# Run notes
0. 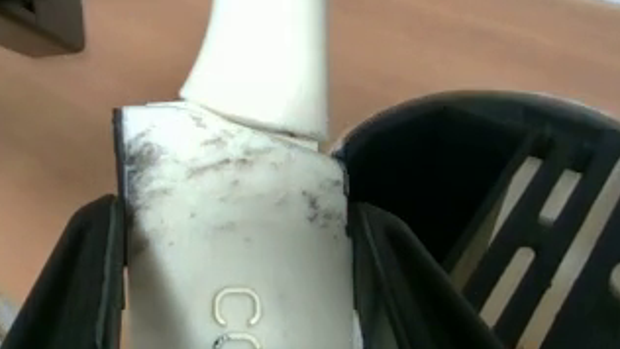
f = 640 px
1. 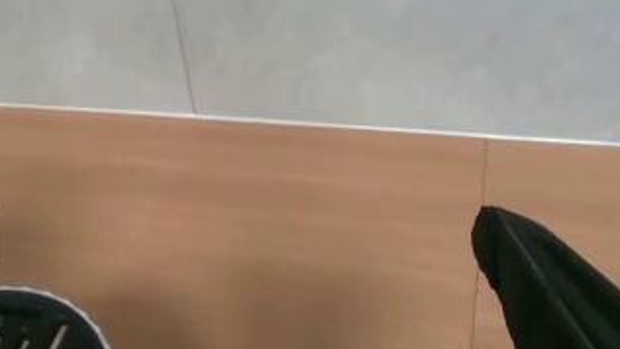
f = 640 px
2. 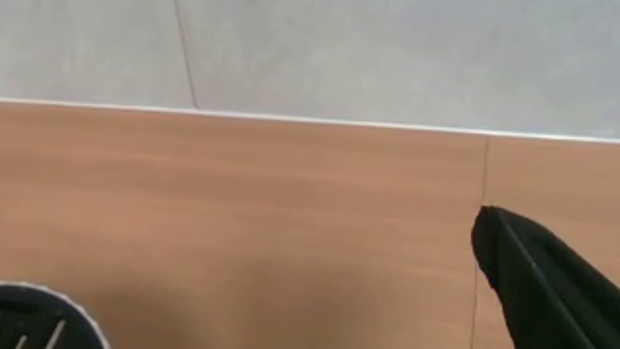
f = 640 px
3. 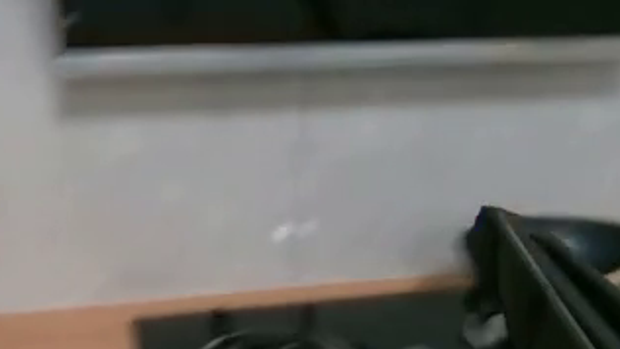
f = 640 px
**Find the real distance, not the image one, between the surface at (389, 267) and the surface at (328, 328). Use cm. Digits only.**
23.8

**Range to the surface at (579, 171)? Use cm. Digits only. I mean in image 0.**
28.9

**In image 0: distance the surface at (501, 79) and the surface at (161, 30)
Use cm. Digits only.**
38.8

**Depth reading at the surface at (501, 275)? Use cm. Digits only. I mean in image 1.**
12.9

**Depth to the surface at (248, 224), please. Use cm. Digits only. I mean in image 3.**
100.9

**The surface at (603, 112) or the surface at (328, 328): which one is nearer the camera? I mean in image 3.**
surface at (328, 328)

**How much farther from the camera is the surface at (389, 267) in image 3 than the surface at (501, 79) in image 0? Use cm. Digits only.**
45.4

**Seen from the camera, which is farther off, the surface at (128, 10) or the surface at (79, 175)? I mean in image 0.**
surface at (128, 10)

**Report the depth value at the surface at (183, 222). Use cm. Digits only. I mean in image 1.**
64.2

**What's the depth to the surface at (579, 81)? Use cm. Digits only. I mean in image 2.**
62.5

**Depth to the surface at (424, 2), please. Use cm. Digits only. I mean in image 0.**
76.7

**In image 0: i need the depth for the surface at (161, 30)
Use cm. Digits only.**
78.1

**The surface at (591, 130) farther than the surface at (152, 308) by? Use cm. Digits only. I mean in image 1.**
10.1

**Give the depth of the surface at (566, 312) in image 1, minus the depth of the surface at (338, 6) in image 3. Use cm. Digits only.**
-76.5

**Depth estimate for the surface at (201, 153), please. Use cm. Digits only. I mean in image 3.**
95.2

